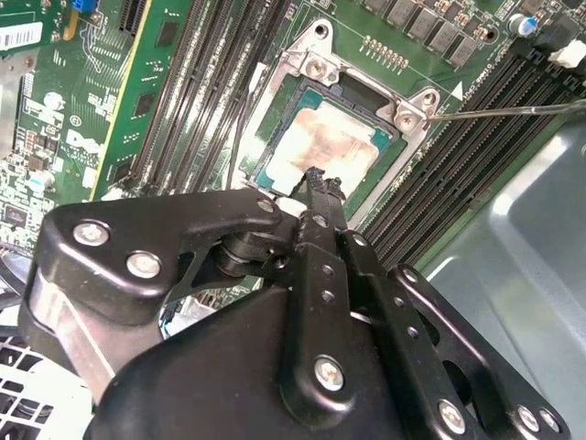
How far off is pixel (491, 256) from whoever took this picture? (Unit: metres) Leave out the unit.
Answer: 0.177
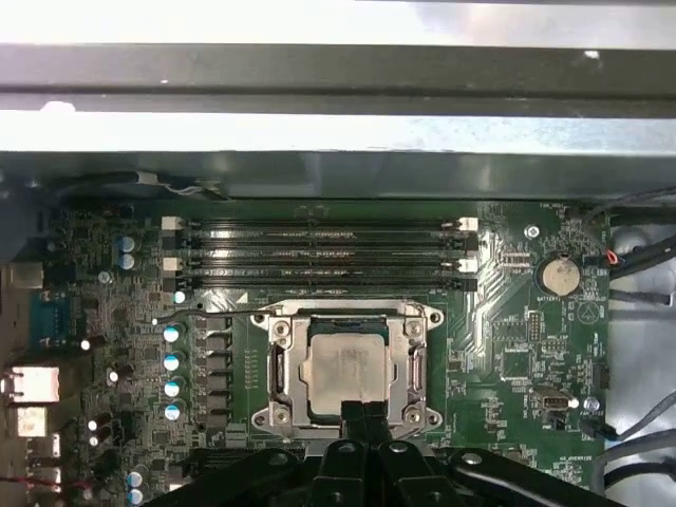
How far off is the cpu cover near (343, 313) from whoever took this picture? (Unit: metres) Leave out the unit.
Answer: 0.221
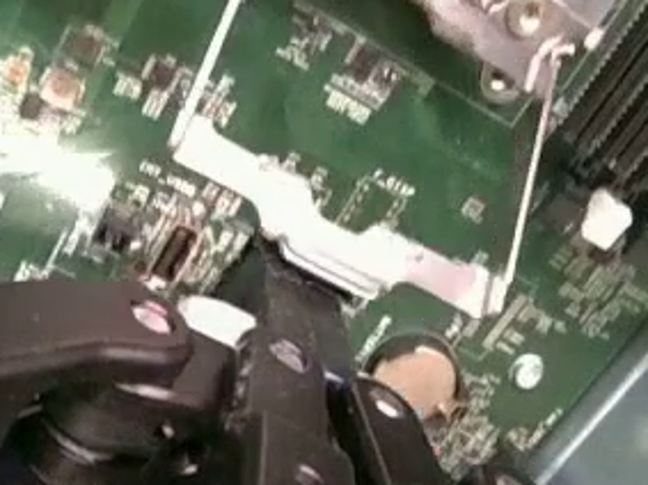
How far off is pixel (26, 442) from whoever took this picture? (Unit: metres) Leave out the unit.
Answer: 0.105
